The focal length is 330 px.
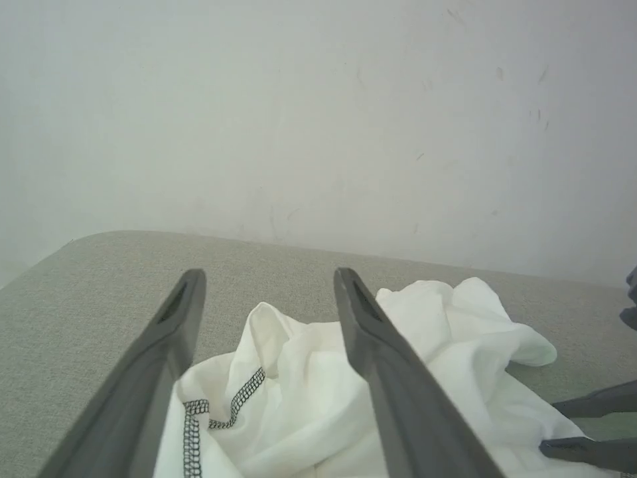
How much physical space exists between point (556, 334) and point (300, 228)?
407mm

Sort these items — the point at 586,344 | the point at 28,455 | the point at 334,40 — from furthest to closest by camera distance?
1. the point at 334,40
2. the point at 586,344
3. the point at 28,455

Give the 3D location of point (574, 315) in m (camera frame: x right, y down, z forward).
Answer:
(0.284, 0.086, 0.393)

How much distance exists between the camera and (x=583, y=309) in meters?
0.409

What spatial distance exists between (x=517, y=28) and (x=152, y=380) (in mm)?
611

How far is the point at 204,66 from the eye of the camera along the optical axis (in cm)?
49.6

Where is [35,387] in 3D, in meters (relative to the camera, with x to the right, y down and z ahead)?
(-0.210, 0.111, 0.220)

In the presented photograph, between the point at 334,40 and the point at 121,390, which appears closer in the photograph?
the point at 121,390

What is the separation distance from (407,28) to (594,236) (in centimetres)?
49.7

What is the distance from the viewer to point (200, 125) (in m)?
0.540

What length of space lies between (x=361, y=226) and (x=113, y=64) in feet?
1.667

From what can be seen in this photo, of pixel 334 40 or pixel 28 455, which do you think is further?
pixel 334 40

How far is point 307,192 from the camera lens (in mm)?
596

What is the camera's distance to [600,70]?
0.500 meters

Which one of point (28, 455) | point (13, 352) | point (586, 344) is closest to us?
point (28, 455)

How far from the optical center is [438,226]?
0.625 meters

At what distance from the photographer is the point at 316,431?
0.185 meters

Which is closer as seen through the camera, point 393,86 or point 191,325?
point 191,325

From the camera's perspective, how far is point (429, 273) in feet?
1.465

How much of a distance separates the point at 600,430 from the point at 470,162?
415mm

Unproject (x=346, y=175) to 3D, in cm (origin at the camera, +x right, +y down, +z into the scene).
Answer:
(4.6, -11.0, 58.1)

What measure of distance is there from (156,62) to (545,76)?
59.5 cm

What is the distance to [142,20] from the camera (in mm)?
463
